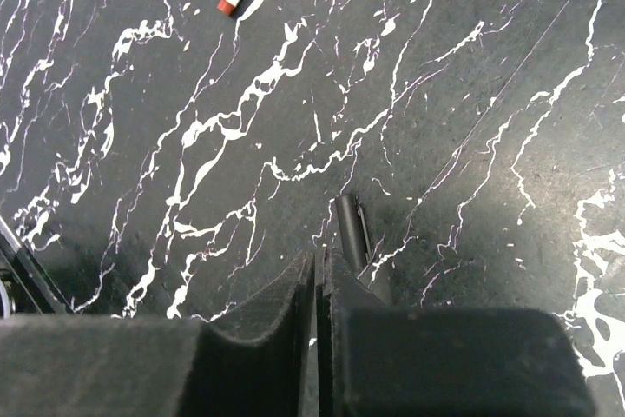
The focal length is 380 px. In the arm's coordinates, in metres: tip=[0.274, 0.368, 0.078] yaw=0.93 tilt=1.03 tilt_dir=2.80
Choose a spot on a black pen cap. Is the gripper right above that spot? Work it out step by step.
Black pen cap: pixel (351, 228)
Going straight down, the gripper lands at: (368, 251)
Gap right in the image: about -0.007 m
Gap up in the image: about 0.013 m
Image right, in the arm's axes = (cos(yaw), sin(yaw)) = (cos(0.93), sin(0.93)) = (0.598, 0.802)
Image up, in the arm's axes = (-sin(yaw), cos(yaw)) = (-0.802, 0.598)
Move = gap right * image right + gap up * image up = -0.007 * (0.598, 0.802) + 0.013 * (-0.802, 0.598) = (-0.015, 0.002) m
Target = tip + move = (0.274, 0.368) + (-0.015, 0.002) = (0.259, 0.370) m
Distance to move = sqrt((-0.015)^2 + 0.002^2) = 0.015 m
Lined up (within 0.02 m)? 0.015 < 0.02, so yes
